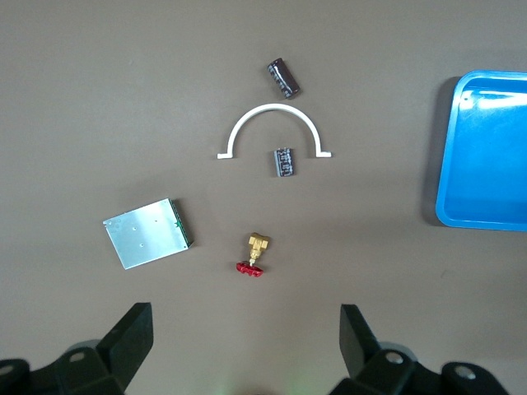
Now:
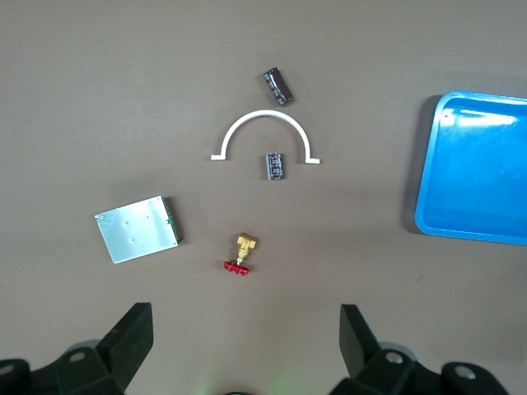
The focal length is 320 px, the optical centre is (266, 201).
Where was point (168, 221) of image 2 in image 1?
[177, 224]
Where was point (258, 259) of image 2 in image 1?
[271, 259]
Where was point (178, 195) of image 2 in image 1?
[186, 197]
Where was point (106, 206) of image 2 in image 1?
[114, 212]
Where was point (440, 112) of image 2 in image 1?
[460, 95]
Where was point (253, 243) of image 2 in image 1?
[265, 243]
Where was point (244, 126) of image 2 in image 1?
[251, 121]
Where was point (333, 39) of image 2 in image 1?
[340, 24]
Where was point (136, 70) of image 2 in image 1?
[136, 70]
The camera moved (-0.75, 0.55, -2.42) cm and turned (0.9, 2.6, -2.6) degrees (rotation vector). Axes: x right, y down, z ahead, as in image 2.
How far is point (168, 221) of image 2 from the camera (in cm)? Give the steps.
In image 1: (177, 224)
Lens distortion: small
Corrected for the turn = (177, 224) rotated by (-0.9, -2.6, 2.6) degrees = (160, 225)
Parallax in x = 160 - 168 = -8 px, too small to triangulate
Depth: about 58.4 cm
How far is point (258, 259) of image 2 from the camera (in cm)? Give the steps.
In image 1: (271, 259)
Lens distortion: small
Corrected for the turn = (271, 259) rotated by (-0.9, -2.6, 2.6) degrees = (254, 264)
Parallax in y = 264 - 259 = 5 px, too small to triangulate
Depth: about 63.8 cm
